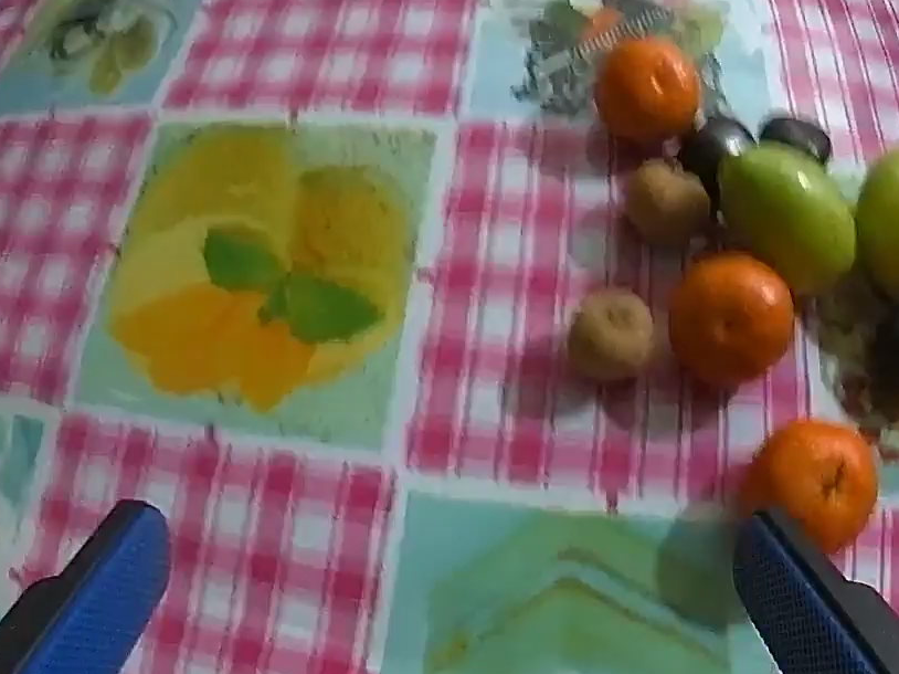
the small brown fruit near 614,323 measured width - 2.4 centimeters
